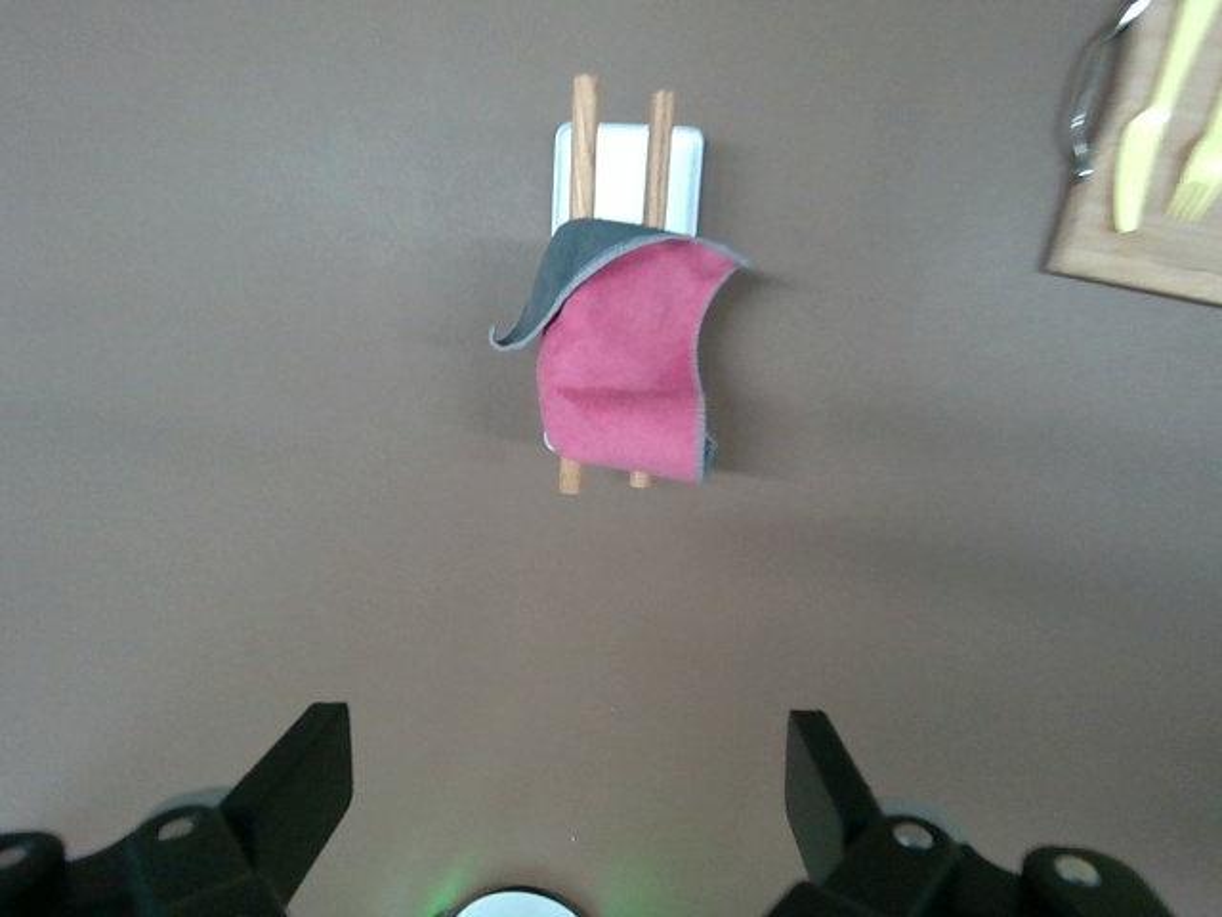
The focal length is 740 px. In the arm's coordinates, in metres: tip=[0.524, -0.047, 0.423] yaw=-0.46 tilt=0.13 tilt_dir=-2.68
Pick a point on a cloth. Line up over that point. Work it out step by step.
Cloth: pixel (621, 297)
Going straight down, the gripper lands at: (639, 473)
Offset right in the image ≈ -0.009 m
Offset up in the image ≈ 0.106 m
Image right, in the arm's axes = (cos(yaw), sin(yaw)) = (cos(-0.46), sin(-0.46)) = (0.896, -0.444)
Image up, in the arm's axes = (-sin(yaw), cos(yaw)) = (0.444, 0.896)
Move = offset right · image right + offset up · image up = -0.009 · (0.896, -0.444) + 0.106 · (0.444, 0.896) = (0.039, 0.099) m
Goal = tip + move = (0.524, -0.047) + (0.039, 0.099) = (0.563, 0.052) m
Length of the move = √(0.039² + 0.099²) = 0.106 m
Already lined up (within 0.02 m)? 0.106 ≥ 0.02, so no
